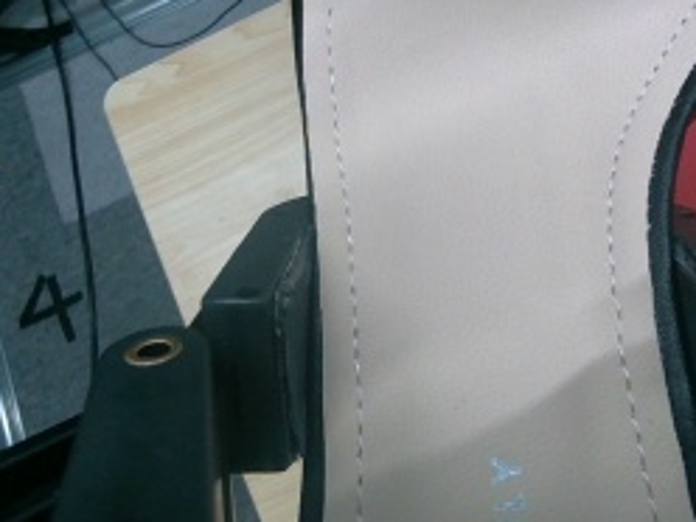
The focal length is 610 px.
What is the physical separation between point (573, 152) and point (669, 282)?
0.02 meters

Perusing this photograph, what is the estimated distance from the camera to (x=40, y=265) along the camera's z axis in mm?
1346

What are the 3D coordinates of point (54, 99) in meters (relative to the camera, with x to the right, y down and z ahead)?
(-0.628, -0.351, 1.413)

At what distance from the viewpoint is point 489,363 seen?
83 millimetres

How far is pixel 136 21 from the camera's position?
1409 millimetres

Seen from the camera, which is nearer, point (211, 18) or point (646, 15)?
point (646, 15)

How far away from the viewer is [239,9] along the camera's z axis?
137.0 centimetres

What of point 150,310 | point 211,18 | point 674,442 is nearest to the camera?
point 674,442

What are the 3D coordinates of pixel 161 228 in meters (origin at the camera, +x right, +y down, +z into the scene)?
(-0.164, -0.029, 0.574)

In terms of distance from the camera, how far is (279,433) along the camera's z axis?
79mm

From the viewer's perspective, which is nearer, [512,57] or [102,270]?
[512,57]

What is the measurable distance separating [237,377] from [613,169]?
0.06m

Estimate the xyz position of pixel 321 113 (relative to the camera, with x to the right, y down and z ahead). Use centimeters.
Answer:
(-0.4, -2.2, 9.2)

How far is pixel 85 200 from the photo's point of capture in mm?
1352

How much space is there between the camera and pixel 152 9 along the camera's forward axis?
140.7 centimetres

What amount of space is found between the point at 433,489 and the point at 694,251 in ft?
0.16

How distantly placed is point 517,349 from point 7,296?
1.46 metres

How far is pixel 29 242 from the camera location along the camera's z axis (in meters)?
1.36

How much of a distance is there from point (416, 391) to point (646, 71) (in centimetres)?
5.6

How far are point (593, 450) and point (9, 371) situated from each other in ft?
4.72

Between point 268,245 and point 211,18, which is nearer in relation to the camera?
point 268,245

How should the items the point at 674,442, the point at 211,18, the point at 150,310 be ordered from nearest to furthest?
the point at 674,442 → the point at 150,310 → the point at 211,18

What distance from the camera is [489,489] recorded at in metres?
0.08
